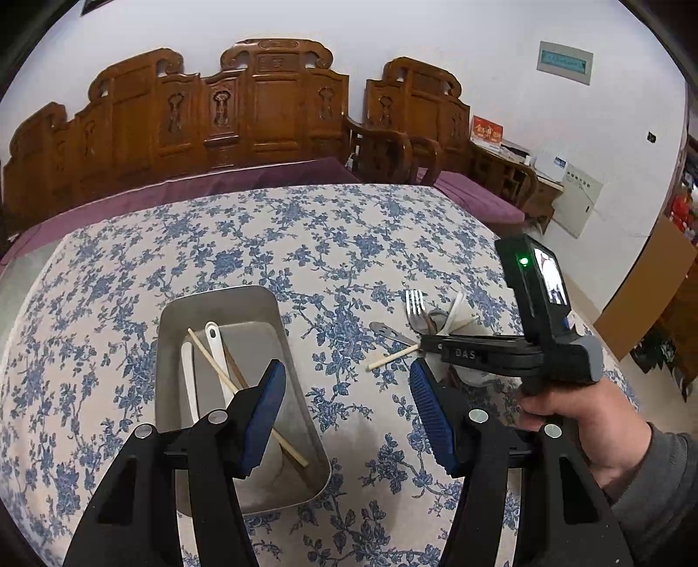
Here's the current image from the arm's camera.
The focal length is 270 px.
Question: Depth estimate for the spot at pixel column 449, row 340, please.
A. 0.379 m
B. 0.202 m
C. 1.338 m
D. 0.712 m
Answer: B

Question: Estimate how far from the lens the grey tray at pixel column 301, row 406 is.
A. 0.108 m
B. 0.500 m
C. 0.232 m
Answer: C

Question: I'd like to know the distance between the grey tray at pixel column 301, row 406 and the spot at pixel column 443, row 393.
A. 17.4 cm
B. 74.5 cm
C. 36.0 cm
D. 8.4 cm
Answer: A

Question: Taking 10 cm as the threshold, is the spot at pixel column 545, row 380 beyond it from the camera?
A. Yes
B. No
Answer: A

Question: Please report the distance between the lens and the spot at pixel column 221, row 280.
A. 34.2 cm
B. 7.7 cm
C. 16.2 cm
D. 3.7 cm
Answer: A

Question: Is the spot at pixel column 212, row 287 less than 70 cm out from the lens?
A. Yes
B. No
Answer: A

